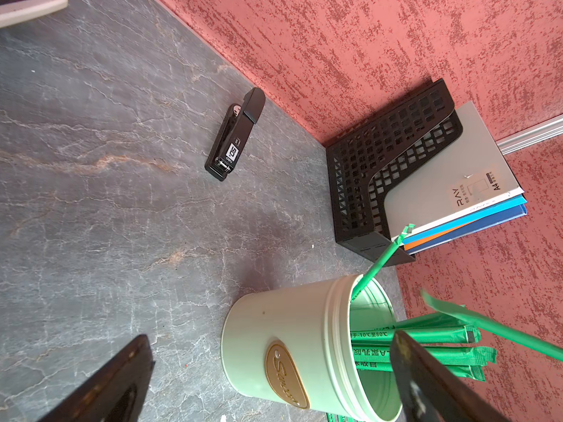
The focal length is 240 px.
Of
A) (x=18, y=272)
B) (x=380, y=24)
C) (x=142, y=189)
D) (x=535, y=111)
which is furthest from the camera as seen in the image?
(x=535, y=111)

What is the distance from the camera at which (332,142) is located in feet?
2.250

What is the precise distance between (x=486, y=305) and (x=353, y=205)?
47.9 centimetres

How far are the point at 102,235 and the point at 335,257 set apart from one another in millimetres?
416

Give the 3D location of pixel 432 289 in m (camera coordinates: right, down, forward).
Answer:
(0.461, 0.226, 0.764)

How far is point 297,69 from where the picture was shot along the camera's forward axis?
48.9cm

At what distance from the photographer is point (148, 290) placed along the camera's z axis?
22.5 cm

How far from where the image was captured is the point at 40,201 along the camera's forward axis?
0.604 feet

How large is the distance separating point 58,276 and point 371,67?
1.878ft

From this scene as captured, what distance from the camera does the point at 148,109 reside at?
282 mm

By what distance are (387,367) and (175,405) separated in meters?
0.195

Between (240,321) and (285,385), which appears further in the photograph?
(240,321)

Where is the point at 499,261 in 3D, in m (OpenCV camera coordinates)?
(0.588, 0.129, 0.681)

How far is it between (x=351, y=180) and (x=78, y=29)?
0.509 metres

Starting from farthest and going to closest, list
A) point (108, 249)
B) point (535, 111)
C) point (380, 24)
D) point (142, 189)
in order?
point (535, 111) → point (380, 24) → point (142, 189) → point (108, 249)

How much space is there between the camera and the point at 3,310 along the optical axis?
6.07 inches

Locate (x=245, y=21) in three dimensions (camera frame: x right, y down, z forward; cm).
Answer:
(-6.3, -30.6, 41.0)

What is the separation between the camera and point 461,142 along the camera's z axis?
19.90 inches

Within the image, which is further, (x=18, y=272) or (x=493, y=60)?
(x=493, y=60)

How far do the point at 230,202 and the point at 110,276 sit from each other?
0.168 meters

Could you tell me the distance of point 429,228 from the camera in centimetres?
50.5

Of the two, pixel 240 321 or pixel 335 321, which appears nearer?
pixel 335 321

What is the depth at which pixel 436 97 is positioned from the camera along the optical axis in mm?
494
